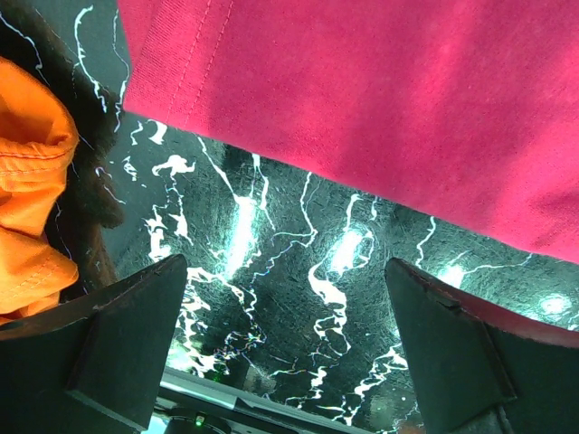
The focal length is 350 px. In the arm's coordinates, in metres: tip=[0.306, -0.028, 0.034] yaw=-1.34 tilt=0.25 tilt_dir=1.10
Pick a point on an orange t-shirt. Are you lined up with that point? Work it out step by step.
Orange t-shirt: pixel (39, 136)
Going straight down, the gripper lands at: (297, 227)
Gap right in the image ~ -0.106 m
Gap up in the image ~ 0.044 m
Image right, in the arm's axes = (cos(yaw), sin(yaw)) = (cos(-1.34), sin(-1.34)) = (0.229, -0.973)
Image up, in the arm's axes = (-sin(yaw), cos(yaw)) = (0.973, 0.229)
Move = gap right * image right + gap up * image up = -0.106 * (0.229, -0.973) + 0.044 * (0.973, 0.229) = (0.019, 0.113) m
New position = tip + move = (0.306, -0.028) + (0.019, 0.113) = (0.325, 0.085) m
Distance to move = sqrt(0.019**2 + 0.113**2) = 0.115 m
Lined up (within 0.02 m)? 0.115 >= 0.02, so no
